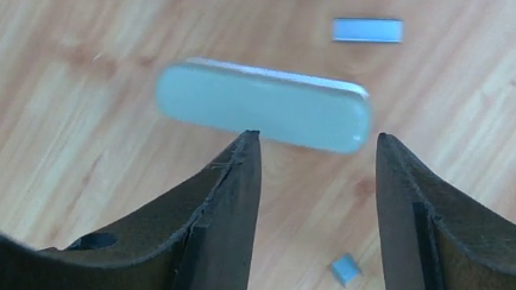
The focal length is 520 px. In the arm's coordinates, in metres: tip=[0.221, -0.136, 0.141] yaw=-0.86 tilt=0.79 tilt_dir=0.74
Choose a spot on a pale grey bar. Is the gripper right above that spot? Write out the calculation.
Pale grey bar: pixel (352, 29)
Going straight down, the gripper lands at: (323, 104)
Offset right in the image ~ 0.014 m
Offset up in the image ~ 0.034 m
Image right, in the arm's axes = (cos(yaw), sin(yaw)) = (cos(-0.86), sin(-0.86)) = (0.652, -0.758)
Image up, in the arm's axes = (-sin(yaw), cos(yaw)) = (0.758, 0.652)
Move = offset right * image right + offset up * image up = 0.014 * (0.652, -0.758) + 0.034 * (0.758, 0.652) = (0.035, 0.012) m
New position = tip + move = (0.221, -0.136) + (0.035, 0.012) = (0.256, -0.124) m
Length of the move = sqrt(0.035**2 + 0.012**2) = 0.037 m
Lined up (within 0.02 m)? 0.037 >= 0.02, so no
